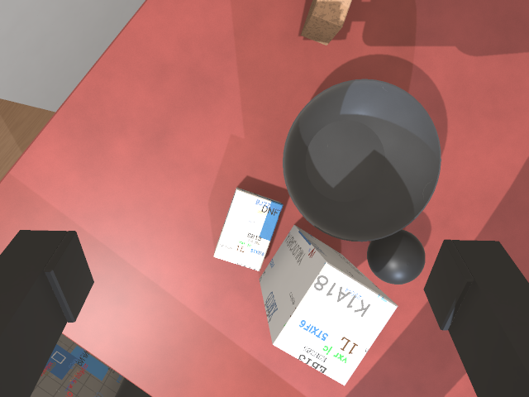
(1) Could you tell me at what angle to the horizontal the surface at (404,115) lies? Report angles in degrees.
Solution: 65
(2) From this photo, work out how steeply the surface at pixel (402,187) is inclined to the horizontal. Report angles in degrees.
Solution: 55
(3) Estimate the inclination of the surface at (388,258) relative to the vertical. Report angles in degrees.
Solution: 52
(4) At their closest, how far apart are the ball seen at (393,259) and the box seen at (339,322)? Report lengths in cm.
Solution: 1.7
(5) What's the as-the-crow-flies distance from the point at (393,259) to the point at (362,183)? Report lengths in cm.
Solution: 7.3
